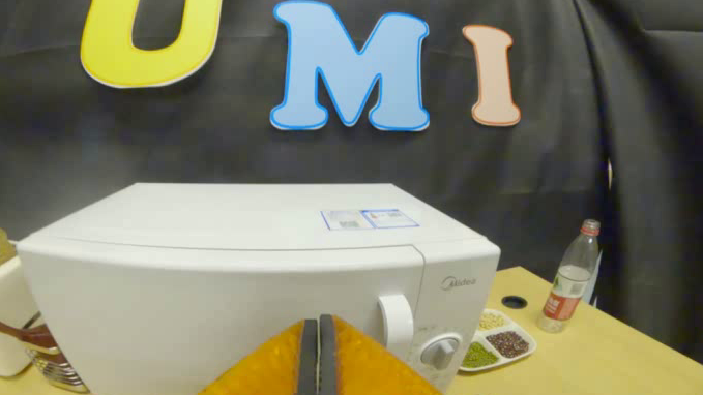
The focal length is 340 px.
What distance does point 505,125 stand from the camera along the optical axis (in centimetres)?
82.0

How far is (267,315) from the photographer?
23.2 cm

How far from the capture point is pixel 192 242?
0.25 meters

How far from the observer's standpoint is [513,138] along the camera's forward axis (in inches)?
32.52

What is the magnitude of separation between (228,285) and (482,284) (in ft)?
0.72

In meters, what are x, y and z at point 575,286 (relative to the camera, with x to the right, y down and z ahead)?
(0.385, 0.177, 0.452)

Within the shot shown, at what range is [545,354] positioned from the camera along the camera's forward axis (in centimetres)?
43.2

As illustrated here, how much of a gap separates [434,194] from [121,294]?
720 millimetres

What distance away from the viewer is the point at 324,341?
12.6 cm

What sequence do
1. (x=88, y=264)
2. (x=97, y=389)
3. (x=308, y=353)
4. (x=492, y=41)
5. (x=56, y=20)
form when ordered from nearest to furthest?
(x=308, y=353) → (x=88, y=264) → (x=97, y=389) → (x=56, y=20) → (x=492, y=41)

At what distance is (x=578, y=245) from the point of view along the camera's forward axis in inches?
17.87

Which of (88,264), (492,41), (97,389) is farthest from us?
(492,41)

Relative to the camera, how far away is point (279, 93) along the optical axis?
649 millimetres

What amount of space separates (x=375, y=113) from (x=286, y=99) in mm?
208

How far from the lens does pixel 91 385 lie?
228mm

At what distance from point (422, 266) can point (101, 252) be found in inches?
9.90

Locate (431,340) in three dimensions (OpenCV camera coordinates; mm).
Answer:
(81, 158, 290)

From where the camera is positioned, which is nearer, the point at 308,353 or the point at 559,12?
the point at 308,353

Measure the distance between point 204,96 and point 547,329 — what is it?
0.84 m

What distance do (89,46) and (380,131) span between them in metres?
0.69

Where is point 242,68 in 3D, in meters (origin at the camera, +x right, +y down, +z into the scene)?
(-0.219, -0.300, 0.605)

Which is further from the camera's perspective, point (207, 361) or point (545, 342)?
point (545, 342)

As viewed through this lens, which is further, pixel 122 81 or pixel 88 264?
pixel 122 81
